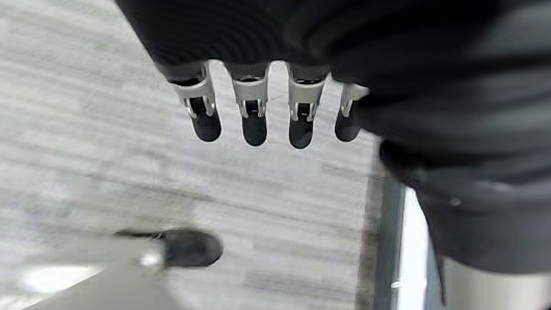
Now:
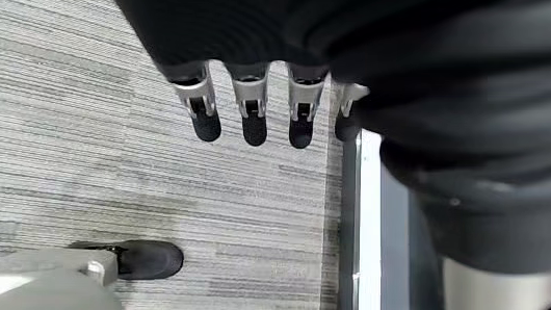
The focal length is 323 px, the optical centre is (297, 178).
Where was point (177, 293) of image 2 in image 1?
[212, 284]
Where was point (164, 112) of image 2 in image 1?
hidden
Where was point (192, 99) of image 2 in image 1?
on the gripper
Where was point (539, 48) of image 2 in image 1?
on the gripper
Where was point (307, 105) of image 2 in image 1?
on the gripper
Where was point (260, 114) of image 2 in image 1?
on the gripper
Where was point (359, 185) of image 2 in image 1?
hidden
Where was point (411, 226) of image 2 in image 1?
hidden
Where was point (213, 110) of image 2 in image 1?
on the gripper
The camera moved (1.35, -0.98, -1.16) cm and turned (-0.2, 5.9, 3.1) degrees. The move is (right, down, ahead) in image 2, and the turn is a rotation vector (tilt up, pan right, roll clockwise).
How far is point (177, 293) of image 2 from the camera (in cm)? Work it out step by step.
In image 1: (212, 284)
Lens distortion: small
Corrected for the turn = (212, 284) rotated by (0.2, -5.9, -3.1) degrees = (182, 292)
Shift in x = 182 - 177 = 5 px, too small to triangulate
Estimated depth ≈ 57.7 cm
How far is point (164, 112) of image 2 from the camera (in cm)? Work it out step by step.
In image 1: hidden, so can't triangulate
Estimated depth ≈ 62.3 cm
